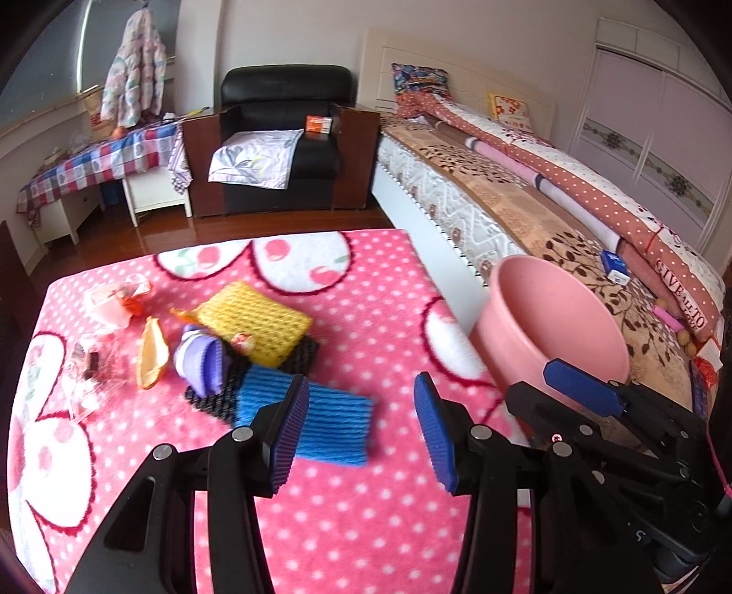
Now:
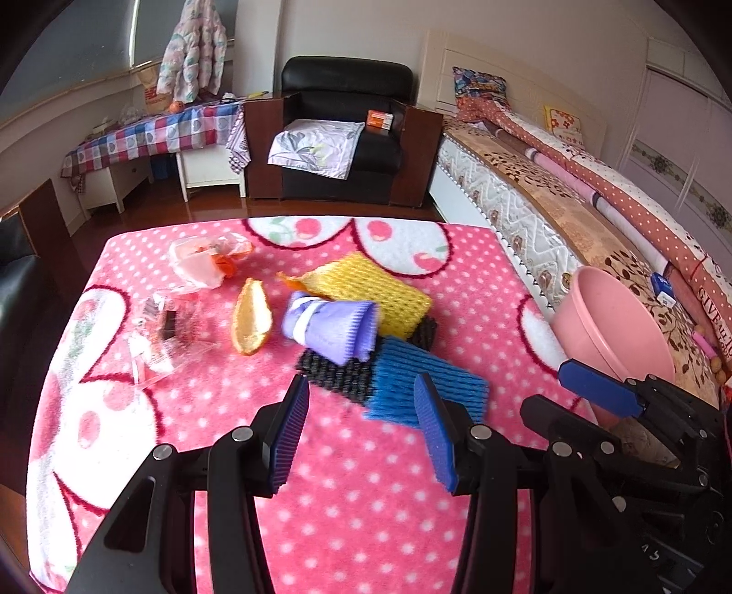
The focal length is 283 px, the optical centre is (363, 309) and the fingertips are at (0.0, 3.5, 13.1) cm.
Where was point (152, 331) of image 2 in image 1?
[79, 373]
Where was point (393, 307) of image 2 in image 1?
[267, 333]
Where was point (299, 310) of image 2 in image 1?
[182, 345]
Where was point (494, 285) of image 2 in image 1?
[397, 291]
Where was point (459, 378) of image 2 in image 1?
[333, 400]
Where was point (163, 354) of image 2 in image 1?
[88, 392]
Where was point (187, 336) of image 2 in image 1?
[105, 375]
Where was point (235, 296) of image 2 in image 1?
[142, 333]
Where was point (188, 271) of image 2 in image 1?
[102, 316]
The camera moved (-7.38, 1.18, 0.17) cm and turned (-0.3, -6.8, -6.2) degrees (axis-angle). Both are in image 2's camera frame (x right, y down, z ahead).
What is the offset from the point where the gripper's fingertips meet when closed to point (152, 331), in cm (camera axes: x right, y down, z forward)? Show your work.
Match in image 1: (79, 373)
Lens distortion: too large to triangulate
Depth by eye ~ 17.7 cm
Right of the camera ~ -16.7 cm
Down from the camera ~ 1.7 cm
Offset = (right, down, depth) - fingertips = (-16.7, 1.7, 17.7) - (0.0, 3.5, 13.1) = (-16.7, -1.8, 4.6) cm
Between the fingers? no
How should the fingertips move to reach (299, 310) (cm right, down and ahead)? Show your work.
Match in image 1: (182, 345)
Lens distortion: too large to triangulate
Depth by eye ~ 19.8 cm
Right of the camera = (x - centre x) * depth / focal length = (299 - 363) * 19.8 / 283 = -4.5 cm
Down from the camera = (y - centre y) * depth / focal length = (310 - 309) * 19.8 / 283 = 0.1 cm
Offset = (right, down, depth) - fingertips = (-4.5, 0.1, 19.8) - (0.0, 3.5, 13.1) = (-4.5, -3.4, 6.7) cm
Between the fingers? no
